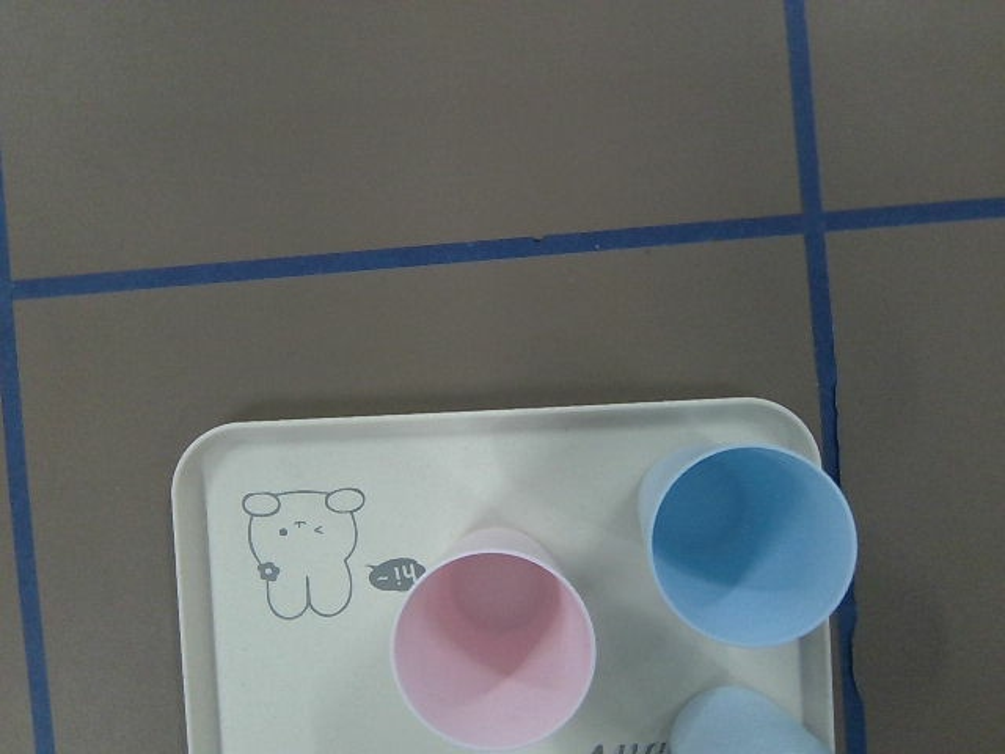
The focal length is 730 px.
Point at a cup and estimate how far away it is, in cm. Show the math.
Position in the image: (493, 644)
Edge pixels: (422, 721), (564, 579)
Apparent size = sqrt((564 - 422)^2 + (721 - 579)^2) = 201 px
Actual size ≈ 8.8 cm
Depth = focal length * actual size / apparent size = 730 * 8.8 / 201 = 32.0 cm
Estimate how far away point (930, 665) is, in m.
0.35
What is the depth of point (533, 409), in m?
0.34
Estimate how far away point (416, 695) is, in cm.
28.3
